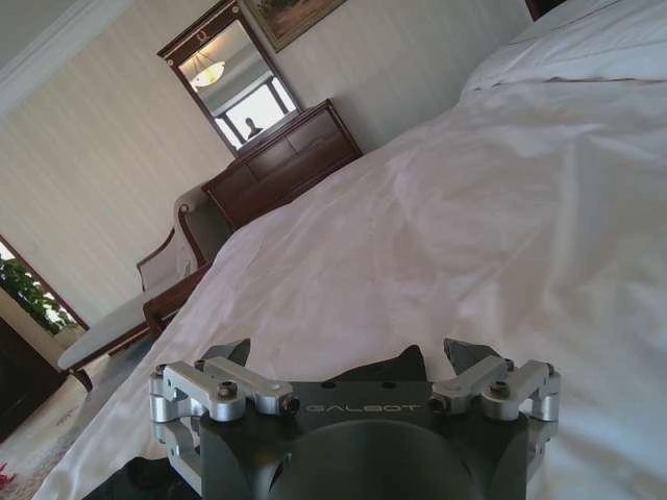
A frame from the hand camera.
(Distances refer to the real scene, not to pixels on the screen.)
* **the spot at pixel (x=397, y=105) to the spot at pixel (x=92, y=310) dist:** 350.4 centimetres
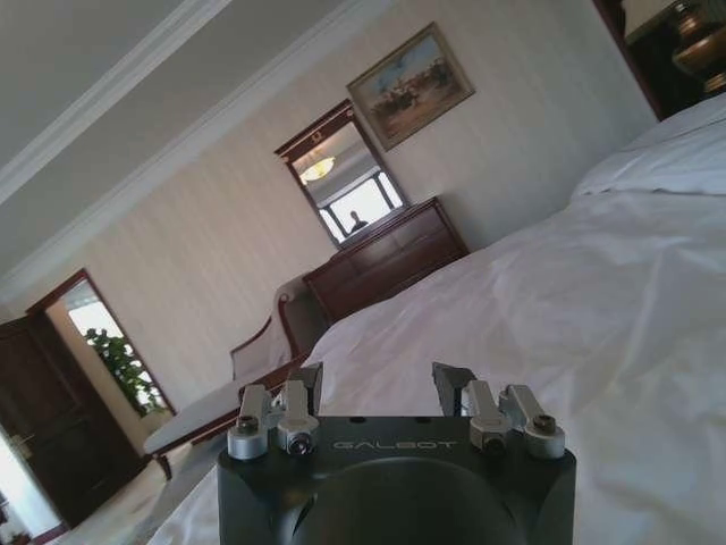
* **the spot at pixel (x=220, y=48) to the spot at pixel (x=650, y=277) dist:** 316.2 centimetres
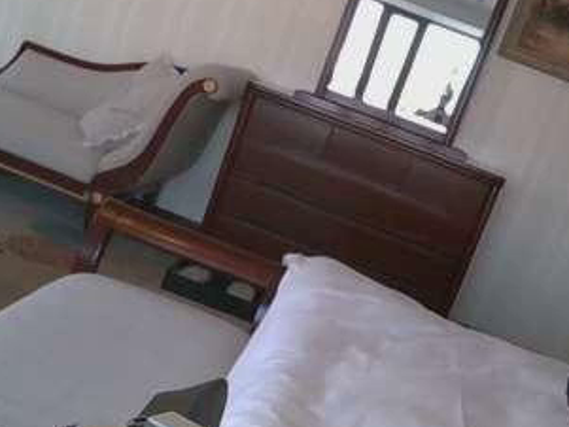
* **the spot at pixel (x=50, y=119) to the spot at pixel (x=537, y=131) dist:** 222.9 centimetres
